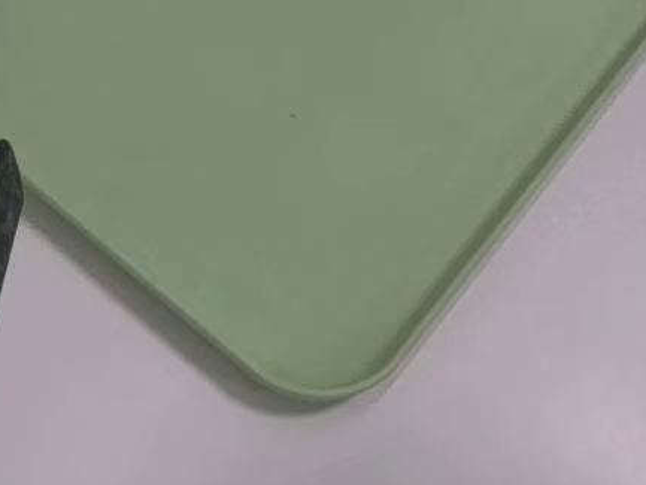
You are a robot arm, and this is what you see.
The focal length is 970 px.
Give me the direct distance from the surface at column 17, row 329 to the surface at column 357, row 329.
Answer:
Straight line: 11.2 cm.
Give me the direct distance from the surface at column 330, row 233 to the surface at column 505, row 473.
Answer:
Straight line: 10.0 cm.
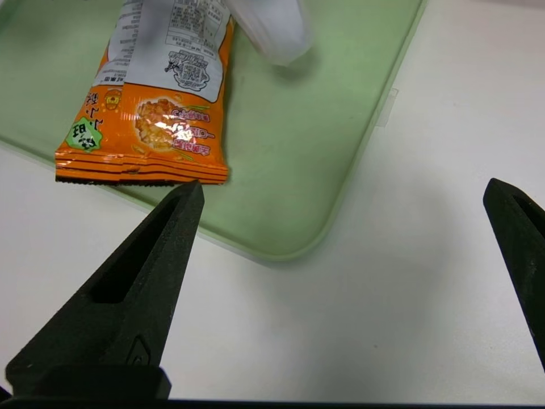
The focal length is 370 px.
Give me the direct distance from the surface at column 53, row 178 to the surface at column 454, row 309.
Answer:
Straight line: 30.2 cm.
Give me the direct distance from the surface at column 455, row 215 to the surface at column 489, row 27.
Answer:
Straight line: 13.8 cm.
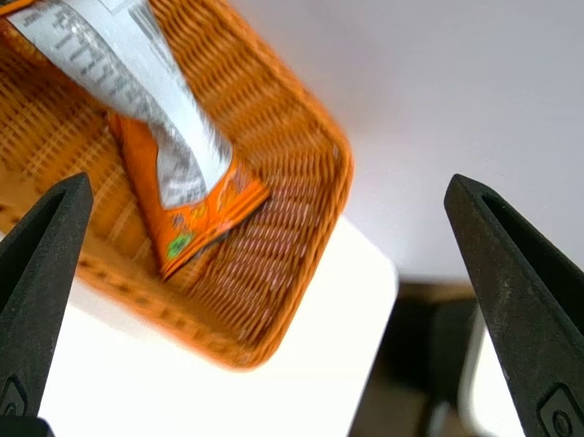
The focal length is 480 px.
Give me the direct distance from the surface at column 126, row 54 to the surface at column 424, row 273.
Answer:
Straight line: 39.9 cm.
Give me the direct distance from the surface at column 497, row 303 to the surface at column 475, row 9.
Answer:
Straight line: 20.0 cm.
